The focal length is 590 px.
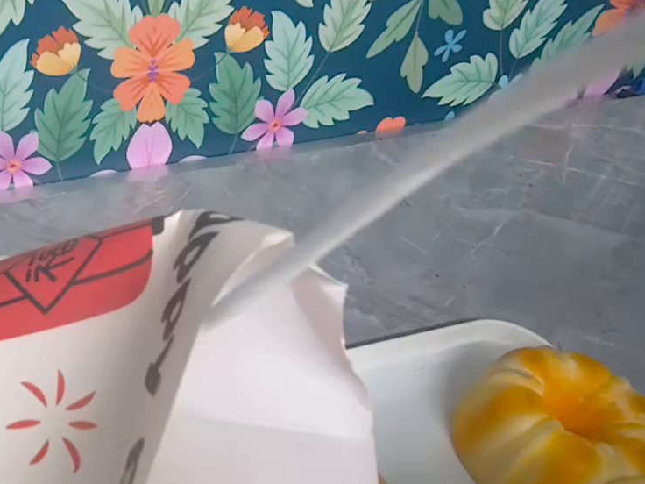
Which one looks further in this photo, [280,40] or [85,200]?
[280,40]

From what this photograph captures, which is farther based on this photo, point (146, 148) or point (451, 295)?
point (146, 148)

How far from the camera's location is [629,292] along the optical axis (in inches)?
20.49

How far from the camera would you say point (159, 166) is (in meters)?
0.528

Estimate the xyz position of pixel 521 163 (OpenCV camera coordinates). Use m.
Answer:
(0.161, -0.062, 0.621)

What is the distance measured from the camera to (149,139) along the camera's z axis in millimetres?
511

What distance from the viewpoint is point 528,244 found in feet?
1.760

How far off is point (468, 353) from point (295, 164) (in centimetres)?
20.9

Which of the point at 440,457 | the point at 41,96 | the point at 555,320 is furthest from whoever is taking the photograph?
the point at 555,320

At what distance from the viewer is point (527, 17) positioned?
0.658 m

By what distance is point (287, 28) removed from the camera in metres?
0.525

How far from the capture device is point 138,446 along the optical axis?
0.353ft

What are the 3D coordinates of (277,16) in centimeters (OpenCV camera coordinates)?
(-4.2, -17.2, 51.2)

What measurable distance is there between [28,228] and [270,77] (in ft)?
0.815

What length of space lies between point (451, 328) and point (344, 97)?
0.840 ft

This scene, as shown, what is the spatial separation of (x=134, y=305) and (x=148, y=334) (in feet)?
0.036

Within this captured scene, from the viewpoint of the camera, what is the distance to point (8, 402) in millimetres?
122

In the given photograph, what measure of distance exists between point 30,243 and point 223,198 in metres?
0.163

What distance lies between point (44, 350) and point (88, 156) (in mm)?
392

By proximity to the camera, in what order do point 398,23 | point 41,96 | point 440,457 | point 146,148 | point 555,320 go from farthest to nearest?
point 398,23 → point 146,148 → point 555,320 → point 41,96 → point 440,457

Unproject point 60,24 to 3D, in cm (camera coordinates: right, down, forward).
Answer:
(-19.1, -15.4, 41.3)

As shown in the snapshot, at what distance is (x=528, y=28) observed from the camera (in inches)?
26.40

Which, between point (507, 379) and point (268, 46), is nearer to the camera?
point (507, 379)
